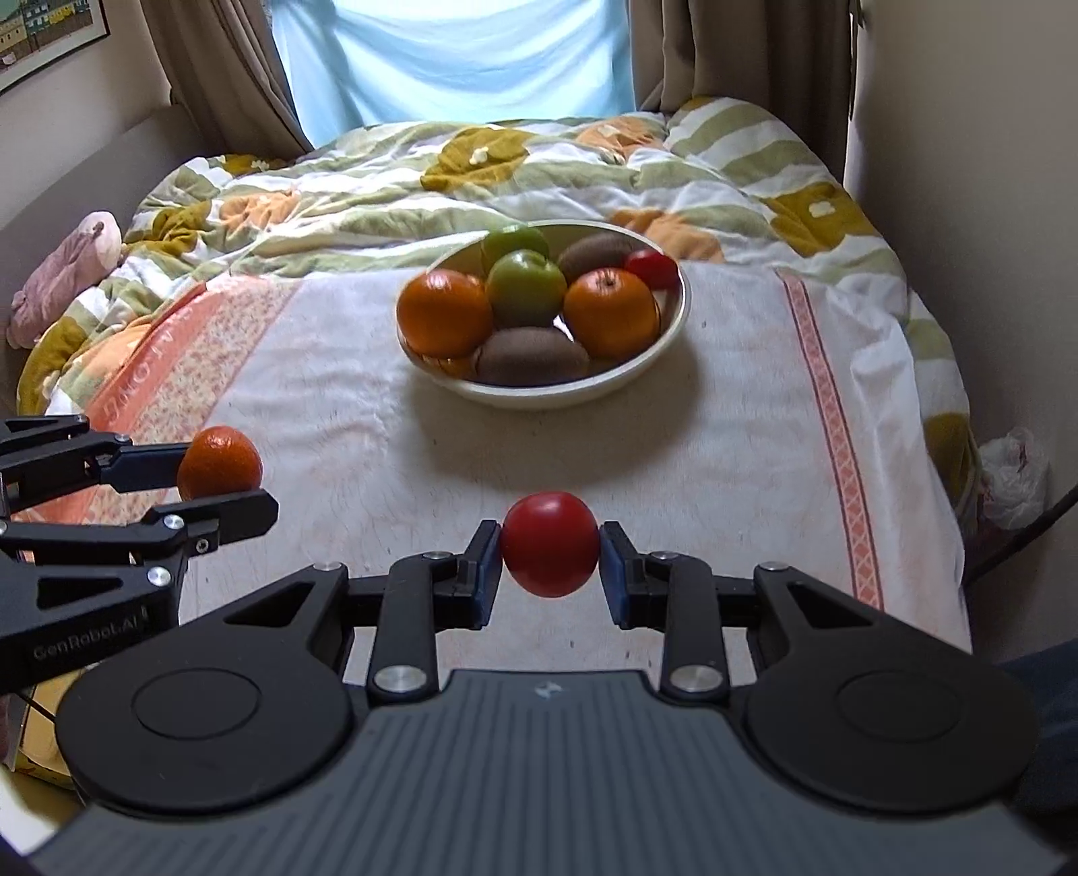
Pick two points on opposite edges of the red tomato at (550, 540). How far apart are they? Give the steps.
Real size: about 3.0 cm
Edges: (550, 492), (550, 598)
Size in pixels = 598 - 492 = 106 px
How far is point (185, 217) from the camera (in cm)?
97.2
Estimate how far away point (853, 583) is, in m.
0.210
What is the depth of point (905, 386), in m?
0.247
